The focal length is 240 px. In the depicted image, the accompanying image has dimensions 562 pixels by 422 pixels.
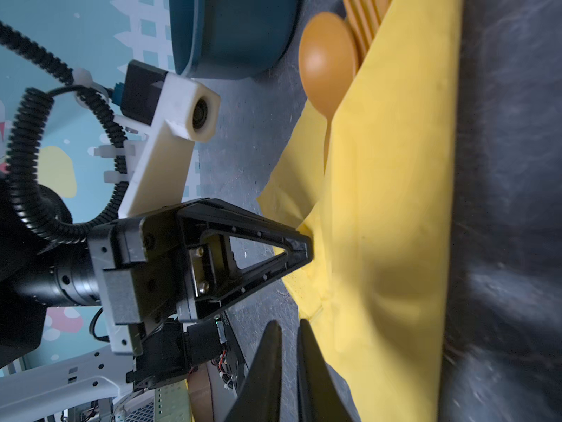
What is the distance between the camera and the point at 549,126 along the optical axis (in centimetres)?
5.9

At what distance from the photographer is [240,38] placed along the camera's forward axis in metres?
0.144

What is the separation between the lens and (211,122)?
0.517 ft

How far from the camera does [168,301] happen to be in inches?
5.63

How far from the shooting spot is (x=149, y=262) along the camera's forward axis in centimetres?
12.7

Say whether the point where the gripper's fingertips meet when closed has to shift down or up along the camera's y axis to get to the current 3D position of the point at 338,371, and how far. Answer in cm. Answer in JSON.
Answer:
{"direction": "down", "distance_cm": 3.8}

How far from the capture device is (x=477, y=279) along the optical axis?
0.078 meters

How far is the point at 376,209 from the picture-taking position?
3.64 inches

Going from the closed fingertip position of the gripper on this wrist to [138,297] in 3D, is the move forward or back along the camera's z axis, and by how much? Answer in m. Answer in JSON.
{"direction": "forward", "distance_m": 0.024}

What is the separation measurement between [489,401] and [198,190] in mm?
672

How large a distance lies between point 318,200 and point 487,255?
8.4 cm

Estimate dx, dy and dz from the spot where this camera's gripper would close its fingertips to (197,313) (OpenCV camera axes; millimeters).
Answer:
(-52, 10, 48)

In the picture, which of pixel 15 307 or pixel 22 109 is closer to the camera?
pixel 22 109

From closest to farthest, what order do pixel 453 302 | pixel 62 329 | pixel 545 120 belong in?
pixel 545 120 → pixel 453 302 → pixel 62 329

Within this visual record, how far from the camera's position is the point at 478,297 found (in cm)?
7.8

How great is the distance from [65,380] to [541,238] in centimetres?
48.0

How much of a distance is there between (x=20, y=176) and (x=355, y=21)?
6.54 inches

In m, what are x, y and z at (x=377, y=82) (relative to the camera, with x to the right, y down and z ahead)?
(0.036, -0.045, 0.086)

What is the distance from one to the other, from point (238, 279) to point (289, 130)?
0.351 ft

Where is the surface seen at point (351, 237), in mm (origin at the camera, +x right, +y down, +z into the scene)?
(32, 11, 107)

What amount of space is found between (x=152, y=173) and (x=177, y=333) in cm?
34.0

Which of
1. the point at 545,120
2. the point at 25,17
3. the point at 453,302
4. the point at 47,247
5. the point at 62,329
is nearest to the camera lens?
the point at 545,120

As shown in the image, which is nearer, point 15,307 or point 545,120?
point 545,120

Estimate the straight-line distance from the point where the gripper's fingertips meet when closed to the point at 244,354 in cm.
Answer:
30.9

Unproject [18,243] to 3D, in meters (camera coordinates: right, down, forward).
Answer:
(-0.146, 0.017, 0.137)

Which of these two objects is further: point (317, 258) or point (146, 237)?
point (317, 258)

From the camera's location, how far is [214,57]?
0.493ft
